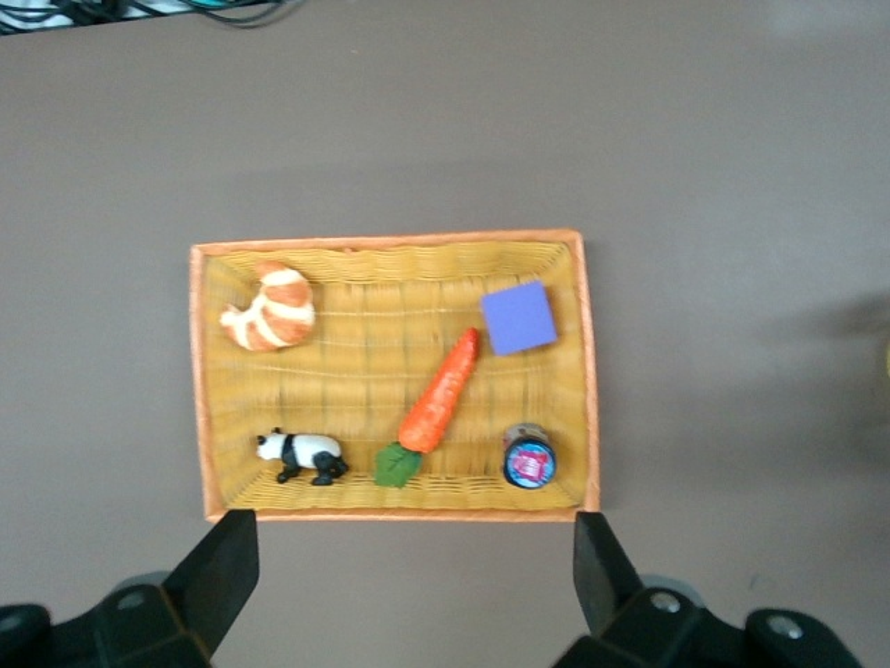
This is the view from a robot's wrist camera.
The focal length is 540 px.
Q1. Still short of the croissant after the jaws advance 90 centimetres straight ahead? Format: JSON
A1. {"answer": false}

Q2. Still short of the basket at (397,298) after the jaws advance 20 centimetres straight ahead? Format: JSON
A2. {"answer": true}

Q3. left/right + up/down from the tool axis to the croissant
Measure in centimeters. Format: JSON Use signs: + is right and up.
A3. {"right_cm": -16.3, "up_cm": 4.9}

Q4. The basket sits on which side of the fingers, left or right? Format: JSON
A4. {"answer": "left"}

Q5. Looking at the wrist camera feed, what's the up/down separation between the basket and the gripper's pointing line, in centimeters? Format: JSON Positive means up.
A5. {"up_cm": 7.0}

